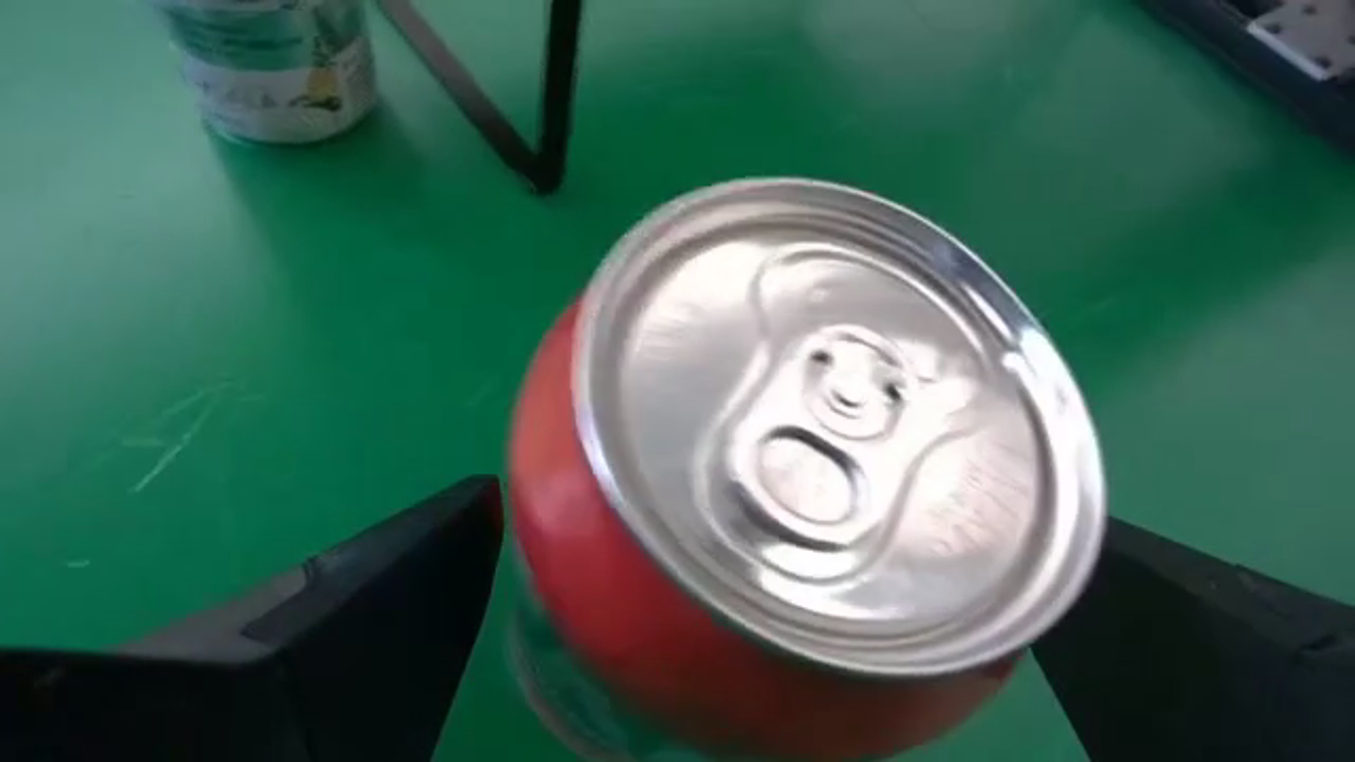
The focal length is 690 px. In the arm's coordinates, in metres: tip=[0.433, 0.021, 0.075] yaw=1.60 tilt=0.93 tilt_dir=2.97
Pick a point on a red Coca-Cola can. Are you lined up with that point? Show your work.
Red Coca-Cola can: at (807, 479)
Spot straight below the gripper: (746, 506)
Gap right in the picture: about -0.006 m, ignoring height (the point only appears right of the landing spot because of the viewpoint)
Gap up in the picture: about -0.012 m, ignoring height (the point only appears above the landing spot because of the viewpoint)
Picture right, in the arm's axes = (cos(yaw), sin(yaw)) = (cos(1.60), sin(1.60)) = (-0.029, 1.000)
Picture up, in the arm's axes = (-sin(yaw), cos(yaw)) = (-1.000, -0.029)
Move = gap right * picture right + gap up * picture up = -0.006 * (-0.029, 1.000) + (-0.012) * (-1.000, -0.029) = (0.012, -0.006) m
Goal = tip + move = (0.433, 0.021) + (0.012, -0.006) = (0.445, 0.015) m
Distance to move = sqrt(0.012^2 + (-0.006)^2) = 0.013 m
Lined up (within 0.02 m)? 0.013 < 0.02, so yes
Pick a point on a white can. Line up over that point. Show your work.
White can: at (280, 73)
Spot straight below the gripper: (746, 506)
Gap right in the picture: about -0.120 m
Gap up in the picture: about 0.143 m
Picture right, in the arm's axes = (cos(yaw), sin(yaw)) = (cos(1.60), sin(1.60)) = (-0.029, 1.000)
Picture up, in the arm's axes = (-sin(yaw), cos(yaw)) = (-1.000, -0.029)
Move = gap right * picture right + gap up * picture up = -0.120 * (-0.029, 1.000) + 0.143 * (-1.000, -0.029) = (-0.140, -0.124) m
Goal = tip + move = (0.433, 0.021) + (-0.140, -0.124) = (0.293, -0.103) m
Distance to move = sqrt((-0.140)^2 + (-0.124)^2) = 0.187 m
Lined up already (within 0.02 m)? 0.187 >= 0.02, so no
